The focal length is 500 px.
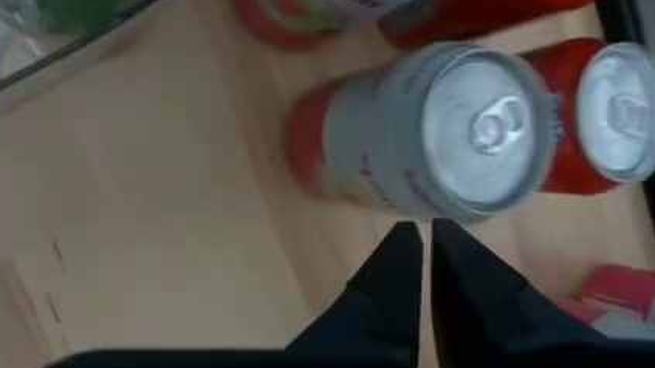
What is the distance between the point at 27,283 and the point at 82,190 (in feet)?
0.14

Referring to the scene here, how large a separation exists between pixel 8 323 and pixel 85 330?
0.03m

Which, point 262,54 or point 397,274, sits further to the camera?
point 262,54

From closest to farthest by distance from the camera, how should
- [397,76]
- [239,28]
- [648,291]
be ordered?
[397,76], [239,28], [648,291]

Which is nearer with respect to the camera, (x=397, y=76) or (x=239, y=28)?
(x=397, y=76)

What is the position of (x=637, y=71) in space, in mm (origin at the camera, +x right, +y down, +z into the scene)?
(124, -45, 190)

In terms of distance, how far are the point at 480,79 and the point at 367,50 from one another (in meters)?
0.13

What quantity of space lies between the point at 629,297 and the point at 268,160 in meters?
0.23

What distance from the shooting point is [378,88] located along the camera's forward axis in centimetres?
17.6

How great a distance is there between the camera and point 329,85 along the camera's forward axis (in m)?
0.25

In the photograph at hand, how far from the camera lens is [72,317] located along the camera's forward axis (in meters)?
0.23

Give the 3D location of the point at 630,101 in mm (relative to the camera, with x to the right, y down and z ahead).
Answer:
(121, -33, 190)

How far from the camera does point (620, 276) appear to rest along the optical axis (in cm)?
32.5

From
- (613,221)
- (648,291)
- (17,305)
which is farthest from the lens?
(613,221)

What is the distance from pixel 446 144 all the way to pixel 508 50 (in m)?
0.19

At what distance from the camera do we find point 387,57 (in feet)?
0.94

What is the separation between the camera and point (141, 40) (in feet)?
0.77

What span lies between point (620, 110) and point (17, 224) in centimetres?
25.1

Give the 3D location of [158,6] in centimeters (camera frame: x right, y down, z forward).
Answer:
(-7.9, -8.4, 23.7)

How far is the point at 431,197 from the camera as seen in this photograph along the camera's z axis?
0.16m

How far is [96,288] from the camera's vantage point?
234 mm

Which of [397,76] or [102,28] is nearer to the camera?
[397,76]

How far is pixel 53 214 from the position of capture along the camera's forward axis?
0.743 ft
